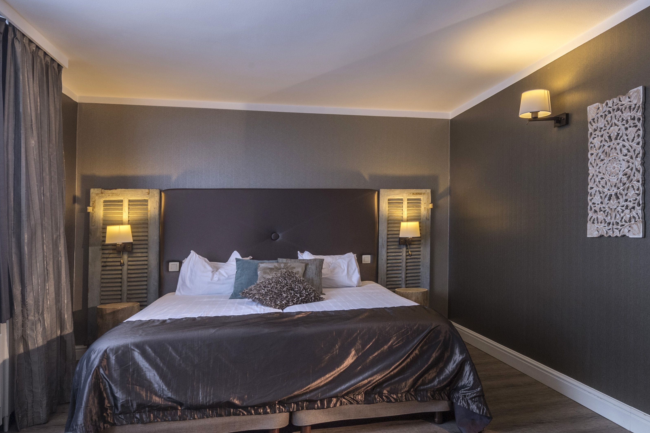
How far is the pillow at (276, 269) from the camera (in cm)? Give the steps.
Opposite edges: (257, 272), (305, 266)
Real size ≈ 38.0 cm
Size in pixels = √((305 - 257)² + (272 - 266)²) = 48 px
Focal length ≈ 440 px
Depth = focal length · real size / size in pixels = 440 · 38.0 / 48 = 348.3 cm
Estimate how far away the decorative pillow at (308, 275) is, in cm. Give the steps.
Opposite edges: (277, 262), (323, 262)
Real size ≈ 39.7 cm
Size in pixels = 323 - 277 = 46 px
Depth = focal length · real size / size in pixels = 440 · 39.7 / 46 = 379.7 cm
